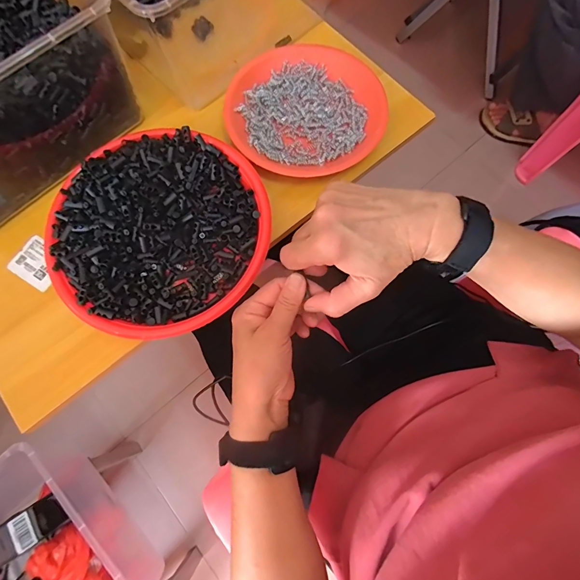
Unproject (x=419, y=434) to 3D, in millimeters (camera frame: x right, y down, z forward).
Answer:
(119, 132, 318)

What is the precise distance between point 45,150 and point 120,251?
5.82 inches

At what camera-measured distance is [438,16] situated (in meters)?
1.250

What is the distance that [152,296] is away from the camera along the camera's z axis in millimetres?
366

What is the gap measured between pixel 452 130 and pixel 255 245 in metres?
0.954

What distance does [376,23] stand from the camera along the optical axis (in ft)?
4.326

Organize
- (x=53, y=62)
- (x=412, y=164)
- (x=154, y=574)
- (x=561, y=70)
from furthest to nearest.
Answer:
(x=412, y=164)
(x=561, y=70)
(x=154, y=574)
(x=53, y=62)

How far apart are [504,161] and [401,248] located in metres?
0.977

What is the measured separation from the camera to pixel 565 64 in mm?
775

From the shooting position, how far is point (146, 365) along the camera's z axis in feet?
2.924

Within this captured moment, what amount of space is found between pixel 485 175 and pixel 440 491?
104.4cm

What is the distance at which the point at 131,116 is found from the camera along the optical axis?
436 millimetres

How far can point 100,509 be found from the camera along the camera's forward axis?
52.3 cm

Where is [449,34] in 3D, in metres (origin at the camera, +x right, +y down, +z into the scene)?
(0.588, -0.940, 1.273)

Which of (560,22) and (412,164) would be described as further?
(412,164)

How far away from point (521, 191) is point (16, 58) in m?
1.154

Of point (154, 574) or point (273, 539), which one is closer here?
point (273, 539)

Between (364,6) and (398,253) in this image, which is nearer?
(398,253)

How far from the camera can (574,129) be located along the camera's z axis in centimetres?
90.2

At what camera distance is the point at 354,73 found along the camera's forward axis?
1.467 ft

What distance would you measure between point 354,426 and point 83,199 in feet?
1.252

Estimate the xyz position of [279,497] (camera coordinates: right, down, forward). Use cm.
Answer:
(-0.9, 17.1, 28.5)

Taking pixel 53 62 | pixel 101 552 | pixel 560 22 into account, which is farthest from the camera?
pixel 560 22
